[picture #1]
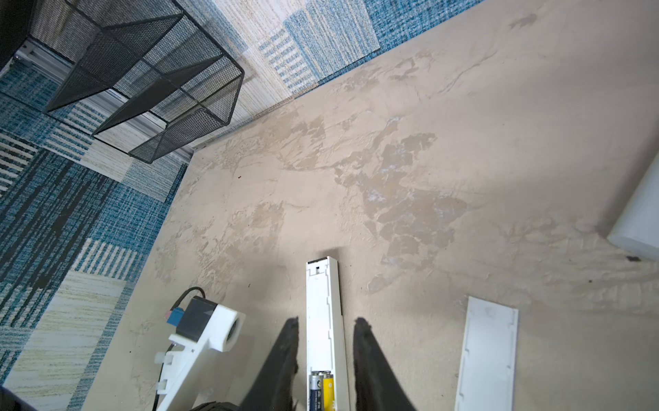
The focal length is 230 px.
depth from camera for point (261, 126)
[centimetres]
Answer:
50 centimeters.
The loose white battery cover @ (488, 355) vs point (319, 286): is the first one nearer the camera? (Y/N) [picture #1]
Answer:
Y.
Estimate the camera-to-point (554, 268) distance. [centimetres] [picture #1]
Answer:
16 centimeters.
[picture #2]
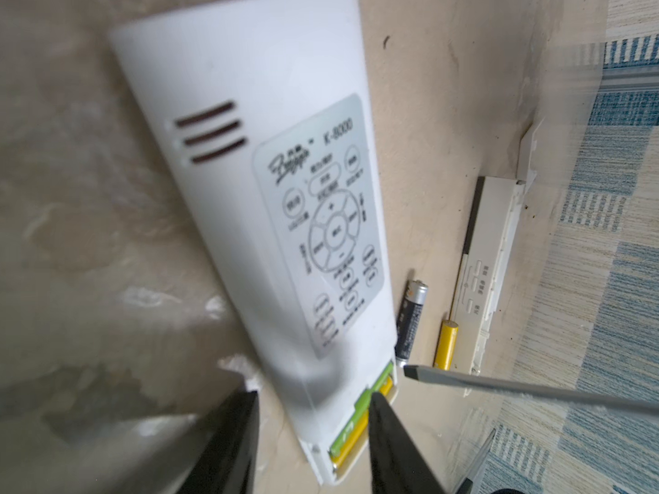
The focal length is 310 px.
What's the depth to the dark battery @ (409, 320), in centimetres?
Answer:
16 centimeters.
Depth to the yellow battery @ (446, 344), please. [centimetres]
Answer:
23 centimeters.
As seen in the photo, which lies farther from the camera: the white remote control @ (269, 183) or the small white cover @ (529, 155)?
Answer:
The small white cover.
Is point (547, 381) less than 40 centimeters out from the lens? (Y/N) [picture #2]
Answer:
N.
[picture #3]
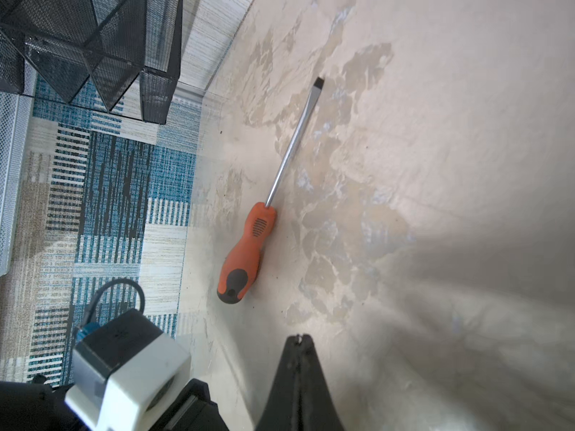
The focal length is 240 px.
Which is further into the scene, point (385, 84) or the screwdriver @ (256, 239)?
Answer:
The screwdriver @ (256, 239).
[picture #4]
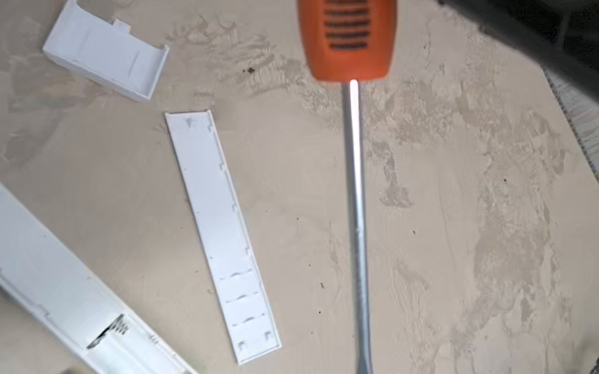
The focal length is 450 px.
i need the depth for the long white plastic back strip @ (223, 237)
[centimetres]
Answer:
29 centimeters.
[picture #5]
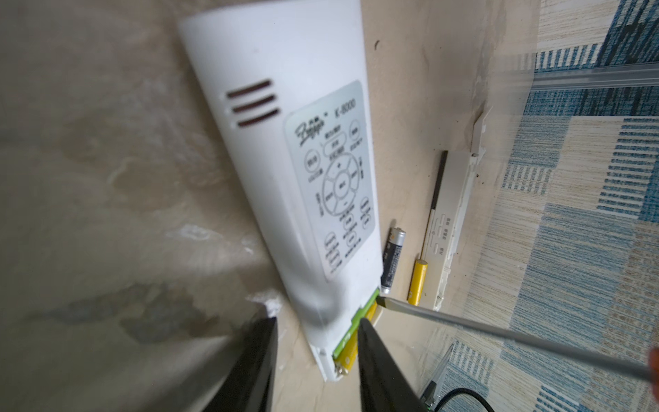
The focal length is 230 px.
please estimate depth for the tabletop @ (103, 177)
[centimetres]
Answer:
5 centimeters.
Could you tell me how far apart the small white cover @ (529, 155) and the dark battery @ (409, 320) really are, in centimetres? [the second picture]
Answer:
21 centimeters.
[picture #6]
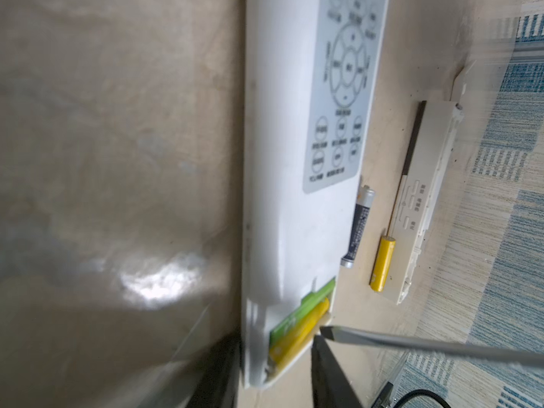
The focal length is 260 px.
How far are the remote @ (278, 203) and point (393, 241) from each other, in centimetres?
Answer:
16 centimeters.
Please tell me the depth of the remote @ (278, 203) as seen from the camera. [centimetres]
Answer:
7 centimeters.
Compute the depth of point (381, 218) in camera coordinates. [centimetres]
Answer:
19 centimeters.
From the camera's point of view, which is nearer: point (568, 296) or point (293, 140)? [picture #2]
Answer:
Point (293, 140).
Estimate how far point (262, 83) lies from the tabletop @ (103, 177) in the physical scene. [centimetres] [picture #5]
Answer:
4 centimeters.
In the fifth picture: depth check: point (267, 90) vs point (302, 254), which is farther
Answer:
Point (302, 254).
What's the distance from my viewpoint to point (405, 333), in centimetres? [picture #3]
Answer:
10 centimeters.
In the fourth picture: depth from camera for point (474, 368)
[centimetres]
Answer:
35 centimeters.
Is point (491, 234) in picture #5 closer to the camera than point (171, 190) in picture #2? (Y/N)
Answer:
N.
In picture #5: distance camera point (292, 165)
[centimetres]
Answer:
6 centimeters.
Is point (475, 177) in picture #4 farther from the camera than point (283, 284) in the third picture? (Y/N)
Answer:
Y.
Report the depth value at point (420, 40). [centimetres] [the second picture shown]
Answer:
12 centimeters.
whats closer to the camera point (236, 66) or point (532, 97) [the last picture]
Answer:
Point (236, 66).
